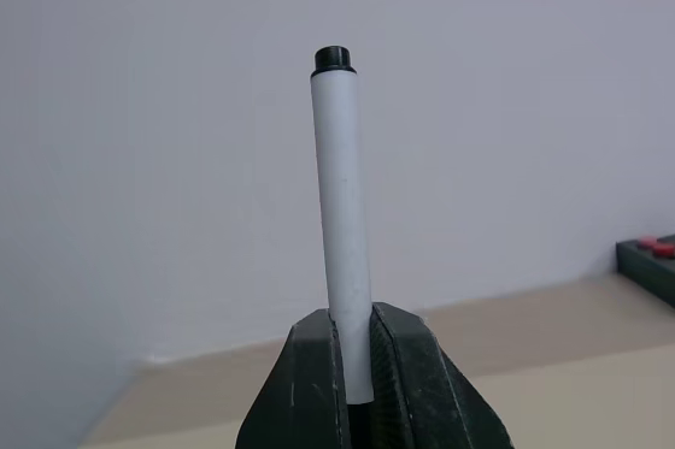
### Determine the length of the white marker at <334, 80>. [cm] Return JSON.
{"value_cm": 7.1}

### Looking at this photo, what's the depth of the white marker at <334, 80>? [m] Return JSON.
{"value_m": 0.092}

